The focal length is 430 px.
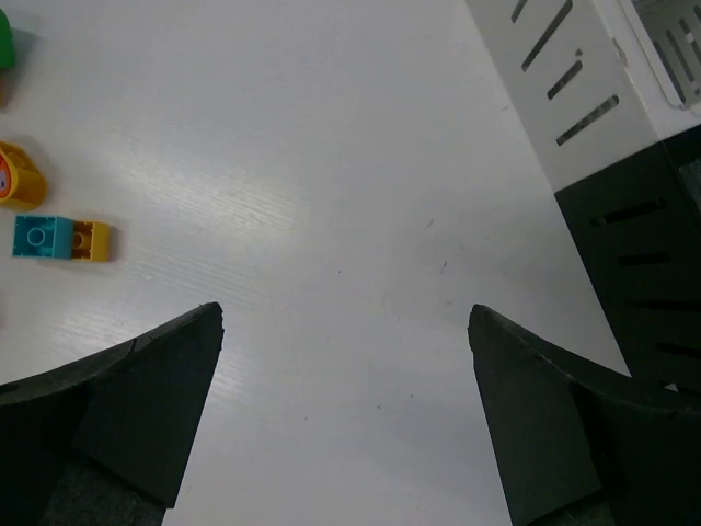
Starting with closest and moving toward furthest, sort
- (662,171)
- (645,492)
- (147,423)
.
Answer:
(645,492) < (147,423) < (662,171)

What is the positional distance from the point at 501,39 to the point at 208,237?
0.279m

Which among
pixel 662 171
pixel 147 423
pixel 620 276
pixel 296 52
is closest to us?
pixel 147 423

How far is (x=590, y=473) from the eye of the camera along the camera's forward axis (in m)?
0.071

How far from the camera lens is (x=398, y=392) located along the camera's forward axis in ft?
1.118

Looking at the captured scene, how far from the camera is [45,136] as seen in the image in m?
0.356

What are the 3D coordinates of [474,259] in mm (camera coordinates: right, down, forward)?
(93, -1, 347)

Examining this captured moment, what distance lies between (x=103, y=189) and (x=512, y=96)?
13.61 inches

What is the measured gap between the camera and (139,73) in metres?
0.359

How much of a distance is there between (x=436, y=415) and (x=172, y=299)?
0.757 ft

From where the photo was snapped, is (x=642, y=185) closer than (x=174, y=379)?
No

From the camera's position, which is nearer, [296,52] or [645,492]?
[645,492]

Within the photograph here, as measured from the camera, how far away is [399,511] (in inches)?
13.17

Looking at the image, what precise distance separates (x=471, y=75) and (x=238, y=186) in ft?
0.705

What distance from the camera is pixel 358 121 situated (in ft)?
1.166

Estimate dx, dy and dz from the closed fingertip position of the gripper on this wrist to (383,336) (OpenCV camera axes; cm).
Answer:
(2.5, 4.2, 19.4)

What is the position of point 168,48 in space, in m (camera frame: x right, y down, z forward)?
(-0.162, -0.179, 0.361)

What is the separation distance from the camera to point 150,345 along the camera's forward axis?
103 mm

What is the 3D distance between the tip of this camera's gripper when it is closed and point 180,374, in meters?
0.056

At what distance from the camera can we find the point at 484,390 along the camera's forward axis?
0.130 m

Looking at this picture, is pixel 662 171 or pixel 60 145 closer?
pixel 662 171

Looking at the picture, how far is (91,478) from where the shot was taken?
0.258ft

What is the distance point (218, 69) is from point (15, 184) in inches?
7.05

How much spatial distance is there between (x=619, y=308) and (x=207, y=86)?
37.2cm

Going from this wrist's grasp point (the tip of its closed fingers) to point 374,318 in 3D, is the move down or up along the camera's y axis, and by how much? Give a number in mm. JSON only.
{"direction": "down", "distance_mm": 27}

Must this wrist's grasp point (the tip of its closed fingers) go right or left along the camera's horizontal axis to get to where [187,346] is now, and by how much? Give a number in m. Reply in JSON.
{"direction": "left", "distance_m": 0.043}

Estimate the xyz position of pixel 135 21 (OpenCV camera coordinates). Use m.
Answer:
(-0.191, -0.204, 0.362)
